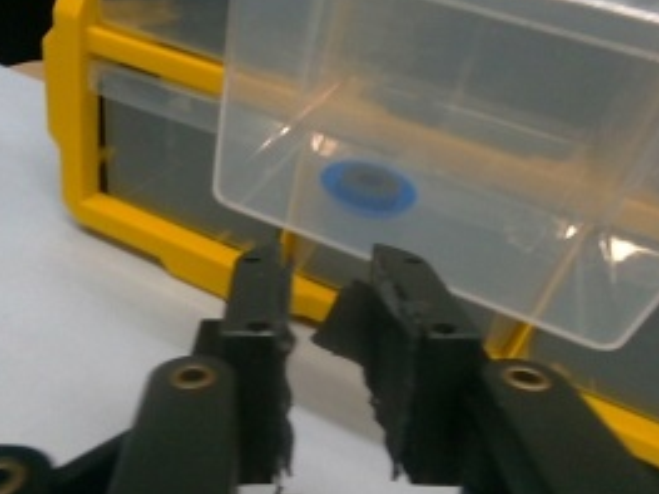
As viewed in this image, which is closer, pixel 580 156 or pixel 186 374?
pixel 186 374

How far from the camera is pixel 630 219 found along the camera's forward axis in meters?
0.13

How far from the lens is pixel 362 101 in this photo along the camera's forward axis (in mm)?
131

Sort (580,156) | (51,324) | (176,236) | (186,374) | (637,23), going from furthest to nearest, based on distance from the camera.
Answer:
(176,236) → (51,324) → (580,156) → (637,23) → (186,374)

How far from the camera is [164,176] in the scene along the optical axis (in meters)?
0.29

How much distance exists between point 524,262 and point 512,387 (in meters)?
0.08

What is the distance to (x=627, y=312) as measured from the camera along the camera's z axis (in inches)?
5.40

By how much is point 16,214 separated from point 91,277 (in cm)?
7.7

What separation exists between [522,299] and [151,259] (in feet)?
0.73

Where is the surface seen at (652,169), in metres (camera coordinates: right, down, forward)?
(0.066, -0.016, 0.119)

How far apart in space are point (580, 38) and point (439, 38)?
0.03 meters

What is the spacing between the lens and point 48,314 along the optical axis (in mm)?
254

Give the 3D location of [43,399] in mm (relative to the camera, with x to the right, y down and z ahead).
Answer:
(-119, 64, 214)

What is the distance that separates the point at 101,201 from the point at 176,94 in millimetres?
90

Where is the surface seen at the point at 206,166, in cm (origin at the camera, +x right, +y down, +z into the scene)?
(-6.3, -4.1, 27.6)

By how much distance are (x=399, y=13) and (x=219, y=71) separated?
145 mm

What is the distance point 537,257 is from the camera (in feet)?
0.46

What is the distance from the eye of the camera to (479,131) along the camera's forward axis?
0.418ft

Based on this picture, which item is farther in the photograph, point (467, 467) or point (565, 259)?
point (565, 259)

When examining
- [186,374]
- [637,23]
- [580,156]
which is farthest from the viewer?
[580,156]

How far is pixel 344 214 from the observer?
15.0cm

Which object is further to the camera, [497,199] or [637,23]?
[497,199]

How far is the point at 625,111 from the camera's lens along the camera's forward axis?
0.373 ft
